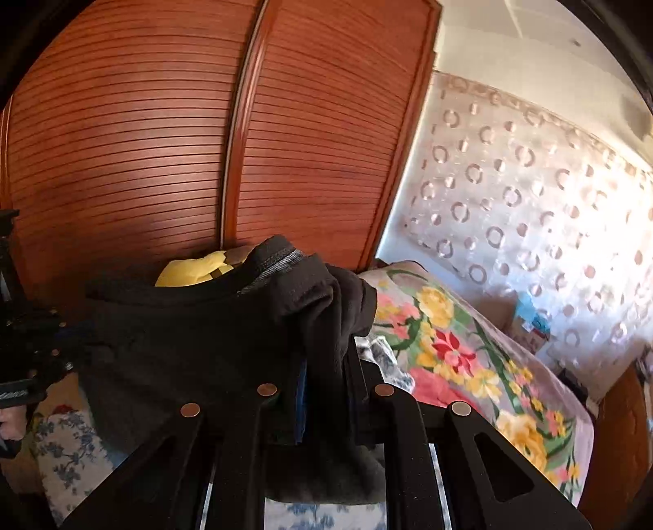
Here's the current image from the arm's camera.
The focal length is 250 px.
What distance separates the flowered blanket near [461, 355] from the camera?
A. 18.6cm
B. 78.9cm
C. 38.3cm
B
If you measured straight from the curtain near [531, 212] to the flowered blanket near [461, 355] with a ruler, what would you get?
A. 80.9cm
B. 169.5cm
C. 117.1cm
C
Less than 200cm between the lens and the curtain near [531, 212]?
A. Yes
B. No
A
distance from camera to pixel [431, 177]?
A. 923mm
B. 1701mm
B
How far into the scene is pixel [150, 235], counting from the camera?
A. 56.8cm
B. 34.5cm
A
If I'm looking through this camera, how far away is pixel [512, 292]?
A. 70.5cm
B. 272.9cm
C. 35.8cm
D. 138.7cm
D
